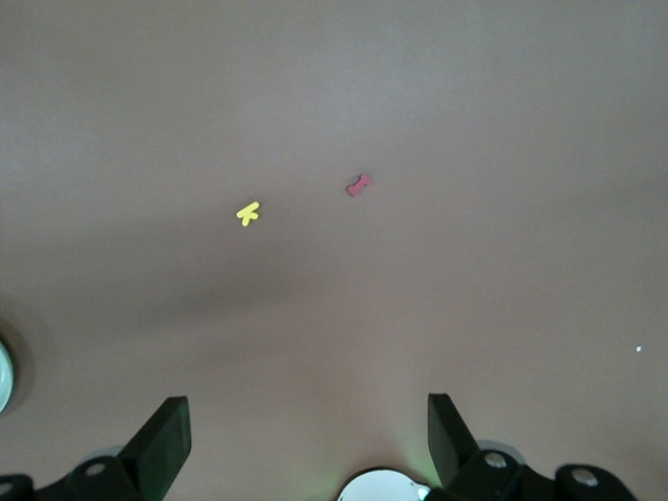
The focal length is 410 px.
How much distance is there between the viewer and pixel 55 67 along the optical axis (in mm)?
494

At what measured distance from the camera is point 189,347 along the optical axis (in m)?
0.605

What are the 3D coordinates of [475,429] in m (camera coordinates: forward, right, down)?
(0.691, 0.240, 0.305)

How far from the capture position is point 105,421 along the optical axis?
625mm

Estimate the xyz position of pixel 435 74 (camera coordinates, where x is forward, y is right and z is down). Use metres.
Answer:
(0.535, 0.133, -0.237)

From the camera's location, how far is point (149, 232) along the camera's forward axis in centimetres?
55.6

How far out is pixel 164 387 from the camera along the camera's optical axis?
0.619 meters

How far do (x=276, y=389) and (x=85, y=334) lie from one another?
294 millimetres

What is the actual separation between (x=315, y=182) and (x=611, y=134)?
43.0 centimetres

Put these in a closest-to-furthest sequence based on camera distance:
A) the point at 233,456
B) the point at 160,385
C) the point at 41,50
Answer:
the point at 41,50 < the point at 160,385 < the point at 233,456

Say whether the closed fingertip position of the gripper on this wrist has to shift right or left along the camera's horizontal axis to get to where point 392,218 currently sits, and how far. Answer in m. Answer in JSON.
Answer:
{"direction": "right", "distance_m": 0.092}

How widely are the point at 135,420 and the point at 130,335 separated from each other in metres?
0.146

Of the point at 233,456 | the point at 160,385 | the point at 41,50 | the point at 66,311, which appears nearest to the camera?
the point at 41,50

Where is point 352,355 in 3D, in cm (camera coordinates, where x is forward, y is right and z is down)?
(63.3, 2.5, 16.2)

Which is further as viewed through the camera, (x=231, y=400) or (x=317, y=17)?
(x=231, y=400)

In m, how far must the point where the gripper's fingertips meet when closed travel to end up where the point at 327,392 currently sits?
0.511

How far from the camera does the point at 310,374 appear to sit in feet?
2.084

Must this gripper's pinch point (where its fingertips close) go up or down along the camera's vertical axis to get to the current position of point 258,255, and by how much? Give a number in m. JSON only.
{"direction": "up", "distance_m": 0.056}

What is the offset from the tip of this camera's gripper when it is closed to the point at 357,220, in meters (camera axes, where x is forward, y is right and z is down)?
(0.413, 0.041, -0.105)

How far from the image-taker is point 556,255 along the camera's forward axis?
61.9 centimetres

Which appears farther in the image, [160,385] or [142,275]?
[160,385]

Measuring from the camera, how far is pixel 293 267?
0.587 meters

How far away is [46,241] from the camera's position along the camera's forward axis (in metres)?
0.548

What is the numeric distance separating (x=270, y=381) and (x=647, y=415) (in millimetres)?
671

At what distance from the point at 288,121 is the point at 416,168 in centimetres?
18.7

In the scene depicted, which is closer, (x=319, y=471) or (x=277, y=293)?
(x=277, y=293)

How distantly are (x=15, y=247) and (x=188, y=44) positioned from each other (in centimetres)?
36.2
